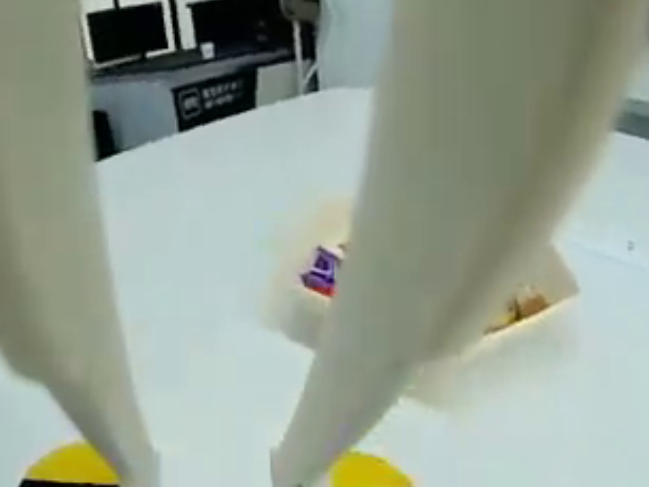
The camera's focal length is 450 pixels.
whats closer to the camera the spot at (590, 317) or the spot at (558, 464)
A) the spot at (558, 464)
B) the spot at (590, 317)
A

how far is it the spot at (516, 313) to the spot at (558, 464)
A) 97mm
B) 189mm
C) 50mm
A

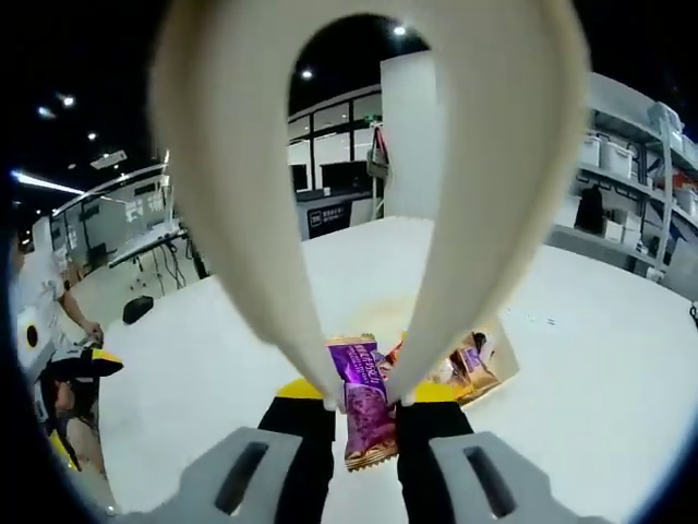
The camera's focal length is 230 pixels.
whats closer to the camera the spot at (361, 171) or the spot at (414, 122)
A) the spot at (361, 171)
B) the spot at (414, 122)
B

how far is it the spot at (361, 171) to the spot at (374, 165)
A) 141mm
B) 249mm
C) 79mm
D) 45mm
B

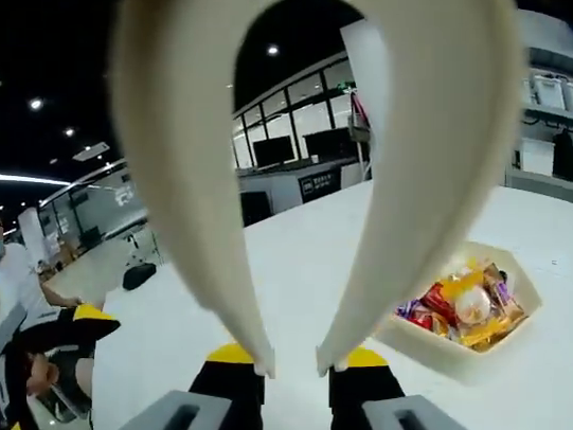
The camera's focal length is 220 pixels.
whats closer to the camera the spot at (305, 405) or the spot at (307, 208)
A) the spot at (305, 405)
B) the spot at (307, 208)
A

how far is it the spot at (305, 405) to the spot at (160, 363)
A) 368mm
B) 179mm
B

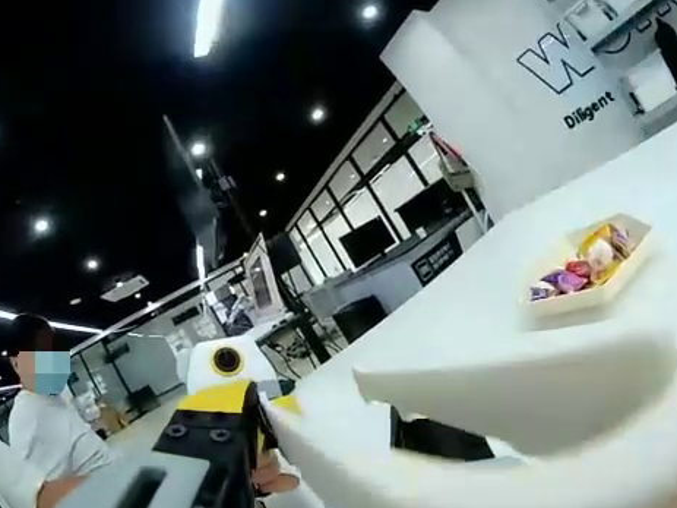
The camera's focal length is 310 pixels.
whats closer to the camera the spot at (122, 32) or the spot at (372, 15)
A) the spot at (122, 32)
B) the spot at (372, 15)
A

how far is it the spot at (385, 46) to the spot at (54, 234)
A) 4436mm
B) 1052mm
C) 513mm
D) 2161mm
A

